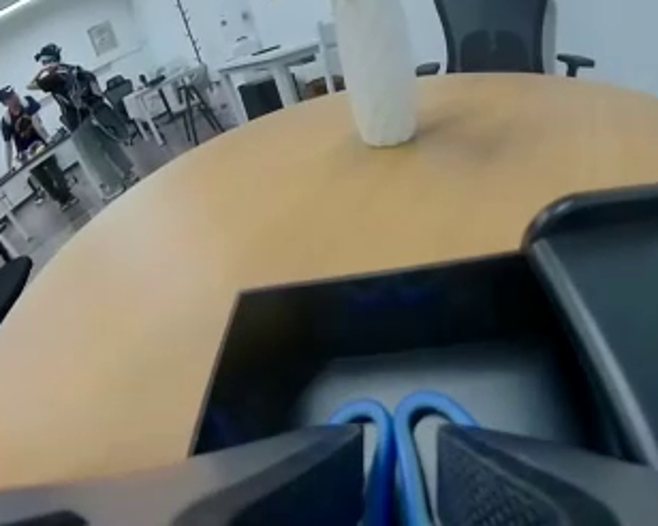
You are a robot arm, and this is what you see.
Of pixel column 99, row 167 and pixel column 178, row 193, the more remote from the camera is pixel column 99, row 167.
Seen from the camera, pixel column 163, row 148 lies further off than pixel column 315, row 56 by about 218 cm.
Of pixel column 509, row 229 and pixel column 616, row 67, the lower depth value goes to pixel column 509, row 229.
From the look of it, pixel column 268, row 279 is 23 cm from the camera.
